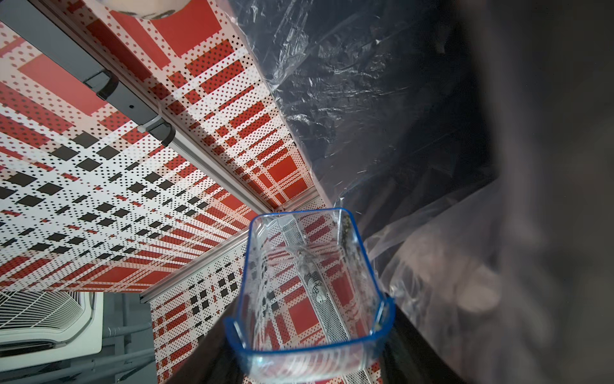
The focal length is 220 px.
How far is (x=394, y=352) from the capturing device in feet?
0.199

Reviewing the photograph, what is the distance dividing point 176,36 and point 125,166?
0.721 feet

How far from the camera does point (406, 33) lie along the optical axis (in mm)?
181

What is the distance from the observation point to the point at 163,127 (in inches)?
12.08

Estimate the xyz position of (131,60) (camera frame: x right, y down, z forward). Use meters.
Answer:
(-0.229, -0.154, 0.275)

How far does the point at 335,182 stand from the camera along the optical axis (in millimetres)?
212

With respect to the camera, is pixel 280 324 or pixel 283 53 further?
pixel 283 53

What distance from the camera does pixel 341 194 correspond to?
8.08 inches

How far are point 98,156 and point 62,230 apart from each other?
0.180m

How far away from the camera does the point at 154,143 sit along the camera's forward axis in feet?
1.184

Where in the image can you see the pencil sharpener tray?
(309, 292)

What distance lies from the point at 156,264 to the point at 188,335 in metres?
0.225

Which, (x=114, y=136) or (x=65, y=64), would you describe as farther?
(x=114, y=136)

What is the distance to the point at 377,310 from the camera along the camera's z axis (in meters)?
0.070

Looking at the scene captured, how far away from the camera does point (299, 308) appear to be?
90mm

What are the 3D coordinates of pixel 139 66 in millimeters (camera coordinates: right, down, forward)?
(-226, -151, 285)

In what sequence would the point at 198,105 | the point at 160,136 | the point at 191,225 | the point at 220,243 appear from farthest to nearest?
the point at 220,243 > the point at 191,225 > the point at 198,105 > the point at 160,136

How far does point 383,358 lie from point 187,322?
31.30 inches
